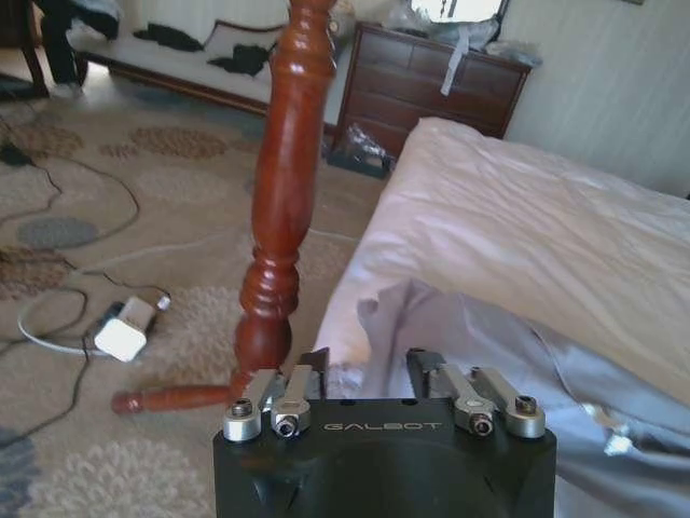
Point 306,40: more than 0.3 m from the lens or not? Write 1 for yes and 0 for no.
1

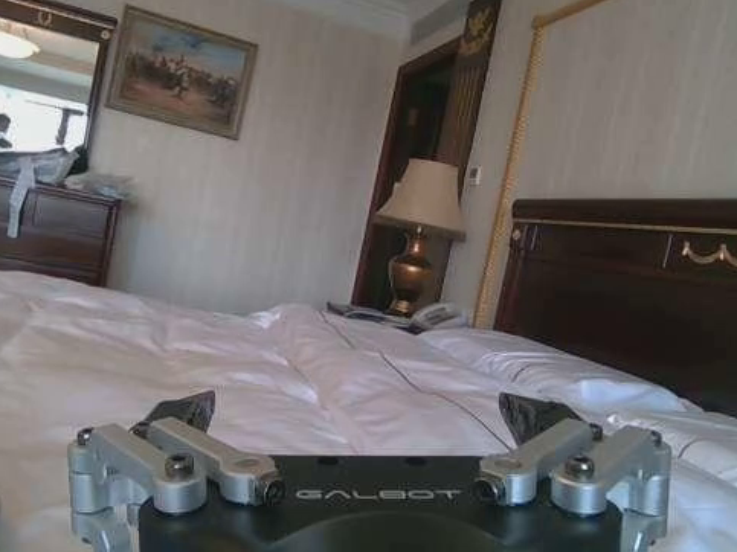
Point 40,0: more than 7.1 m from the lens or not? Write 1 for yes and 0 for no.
0

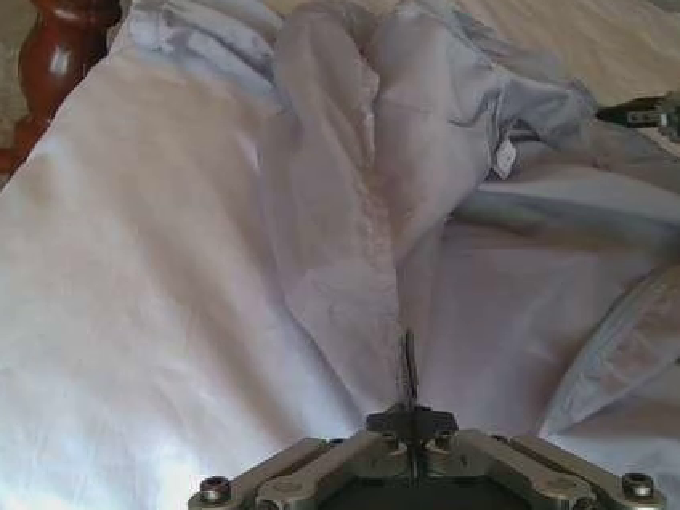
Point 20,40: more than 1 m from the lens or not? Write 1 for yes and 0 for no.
1

